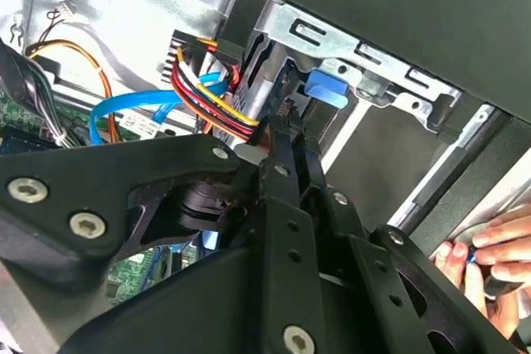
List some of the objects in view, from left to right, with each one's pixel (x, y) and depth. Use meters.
1. black cable bundle: [41, 93]; 0.221 m
2. blue flat cable: [112, 105]; 0.188 m
3. green circuit board: [127, 277]; 0.399 m
4. blue flat cable: [161, 114]; 0.265 m
5. blue plastic latch: [319, 85]; 0.151 m

